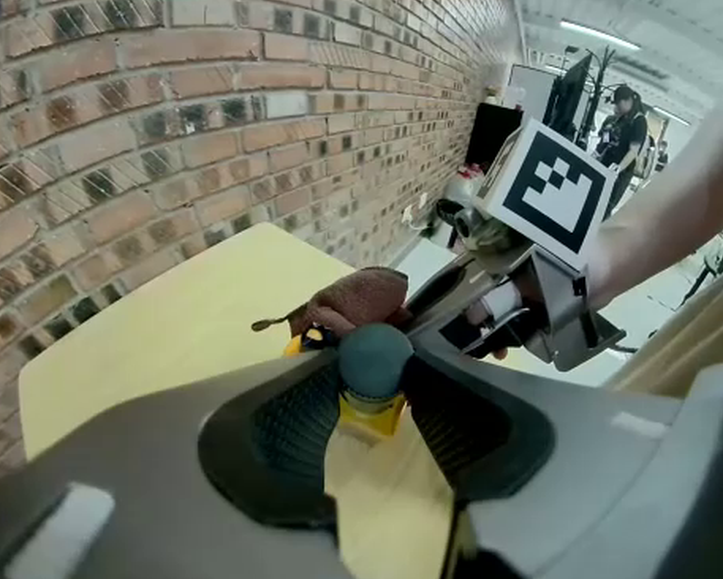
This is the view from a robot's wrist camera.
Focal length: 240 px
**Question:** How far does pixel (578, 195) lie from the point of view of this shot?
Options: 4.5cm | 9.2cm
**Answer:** 9.2cm

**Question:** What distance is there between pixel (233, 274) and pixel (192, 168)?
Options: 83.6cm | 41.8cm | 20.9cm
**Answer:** 20.9cm

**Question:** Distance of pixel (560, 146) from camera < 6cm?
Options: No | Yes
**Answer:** No

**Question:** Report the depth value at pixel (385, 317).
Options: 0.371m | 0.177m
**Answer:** 0.177m

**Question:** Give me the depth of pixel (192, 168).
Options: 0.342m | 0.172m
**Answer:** 0.342m

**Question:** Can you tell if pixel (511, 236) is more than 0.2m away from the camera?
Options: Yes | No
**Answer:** No

